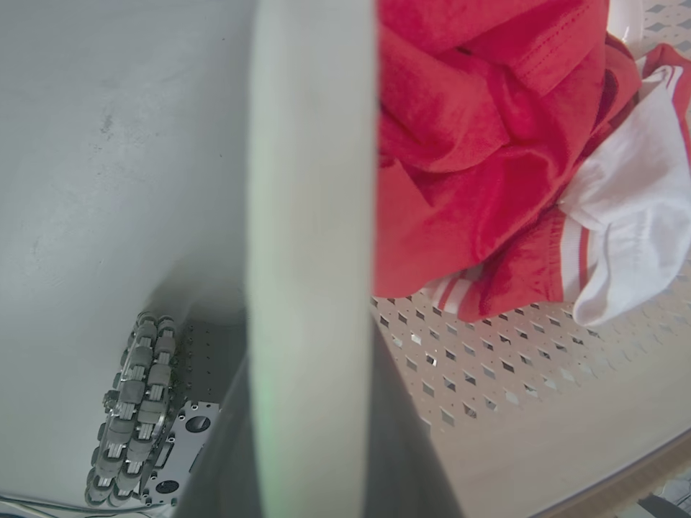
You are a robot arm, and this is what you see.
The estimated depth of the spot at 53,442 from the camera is 0.43 m.
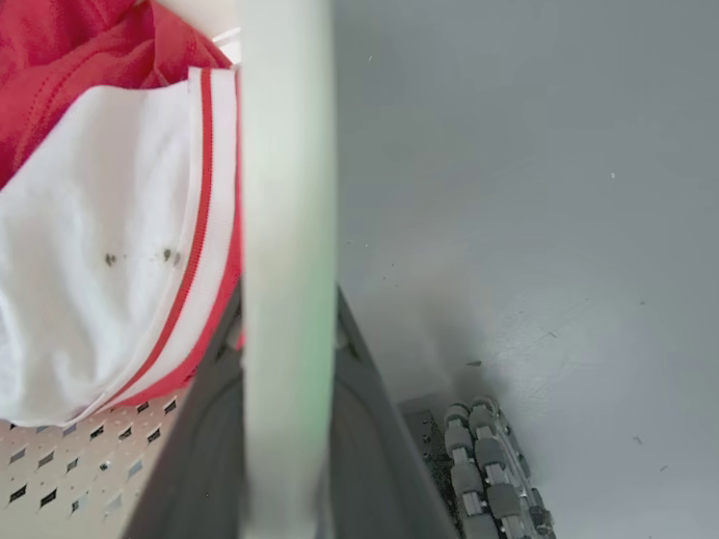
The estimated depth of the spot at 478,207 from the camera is 0.46 m.
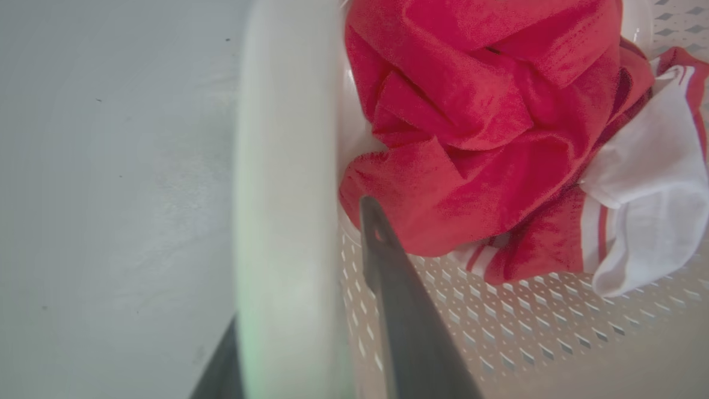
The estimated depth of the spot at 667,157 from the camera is 0.16 m.
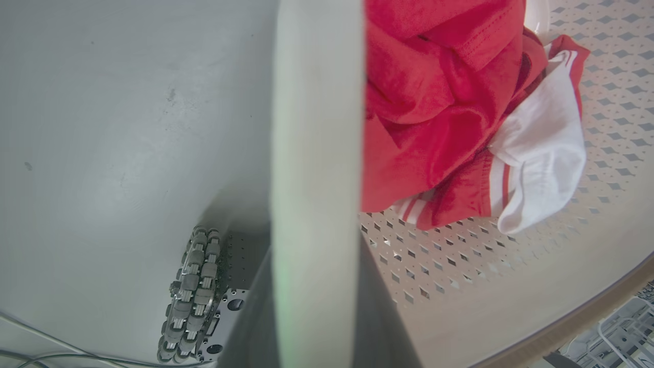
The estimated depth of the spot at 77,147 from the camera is 0.36 m.
